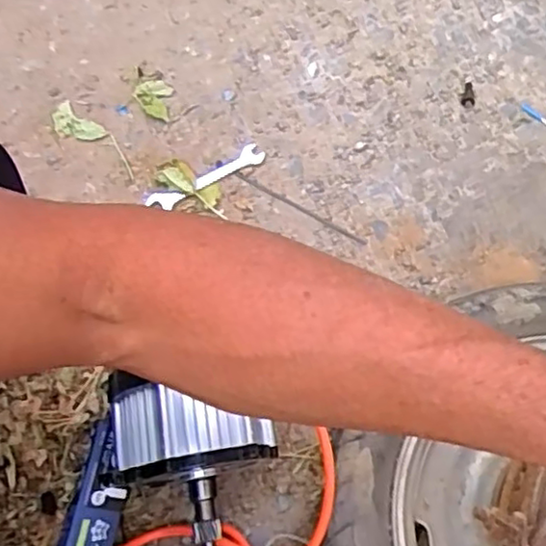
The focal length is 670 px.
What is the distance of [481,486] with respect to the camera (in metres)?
0.63

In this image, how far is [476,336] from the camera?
278 millimetres

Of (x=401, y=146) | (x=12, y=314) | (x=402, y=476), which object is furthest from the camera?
(x=401, y=146)

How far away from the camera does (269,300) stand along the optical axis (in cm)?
29.4

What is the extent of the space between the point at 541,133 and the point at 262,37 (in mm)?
369

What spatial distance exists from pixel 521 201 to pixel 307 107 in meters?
0.28

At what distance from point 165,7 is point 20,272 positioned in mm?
672

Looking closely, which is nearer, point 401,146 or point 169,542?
point 169,542

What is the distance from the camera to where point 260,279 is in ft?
0.97

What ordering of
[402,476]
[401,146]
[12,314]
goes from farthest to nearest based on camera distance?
[401,146], [402,476], [12,314]

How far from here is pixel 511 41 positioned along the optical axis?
842 mm

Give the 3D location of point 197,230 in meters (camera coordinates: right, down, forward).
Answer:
(-0.034, -0.020, 0.312)

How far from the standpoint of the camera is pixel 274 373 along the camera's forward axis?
0.973ft

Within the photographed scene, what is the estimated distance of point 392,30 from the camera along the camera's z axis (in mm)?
847

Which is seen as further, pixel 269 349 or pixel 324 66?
pixel 324 66

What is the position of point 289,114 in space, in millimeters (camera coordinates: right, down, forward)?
(20, -193, 803)

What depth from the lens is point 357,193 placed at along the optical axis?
0.77 metres

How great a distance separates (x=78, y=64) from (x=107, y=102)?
0.216 ft

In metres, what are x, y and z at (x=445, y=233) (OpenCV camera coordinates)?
(0.196, -0.045, 0.751)

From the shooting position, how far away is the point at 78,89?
32.09 inches

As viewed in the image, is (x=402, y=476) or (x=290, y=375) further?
(x=402, y=476)

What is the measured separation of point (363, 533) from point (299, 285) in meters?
0.35

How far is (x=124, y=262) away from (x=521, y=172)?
605 mm
